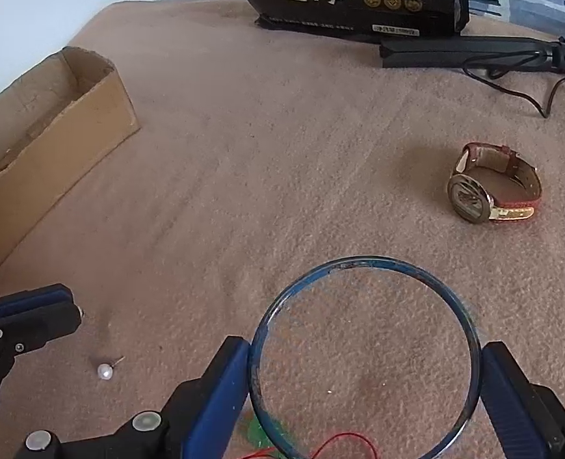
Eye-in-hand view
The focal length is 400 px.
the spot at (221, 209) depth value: 259mm
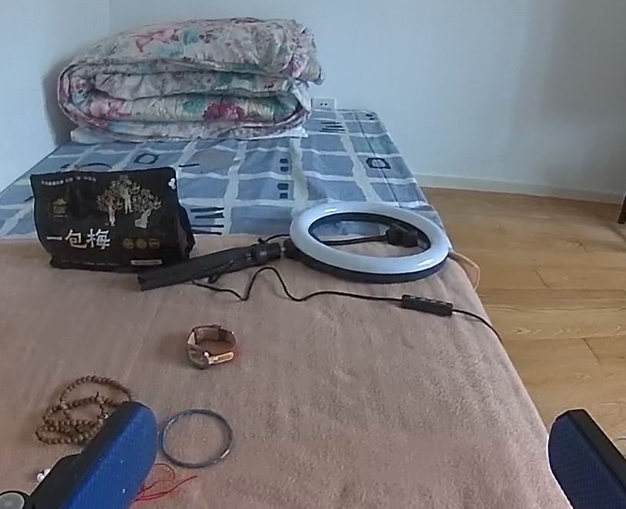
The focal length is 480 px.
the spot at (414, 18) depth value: 1551mm
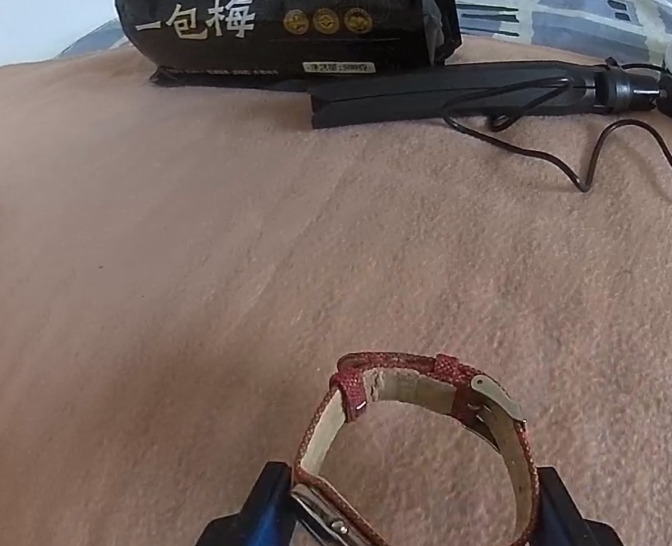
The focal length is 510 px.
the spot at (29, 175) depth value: 314mm
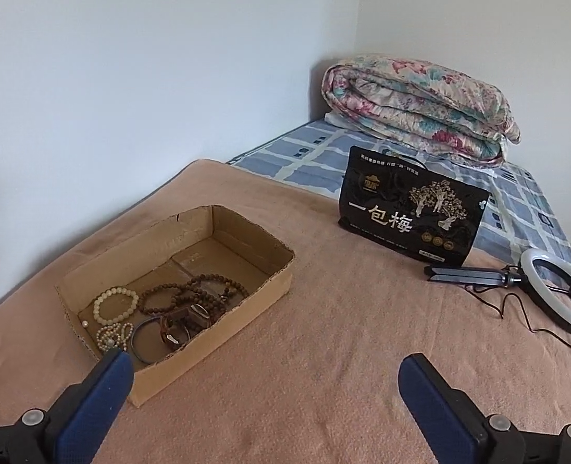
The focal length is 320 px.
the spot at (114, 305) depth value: 357mm
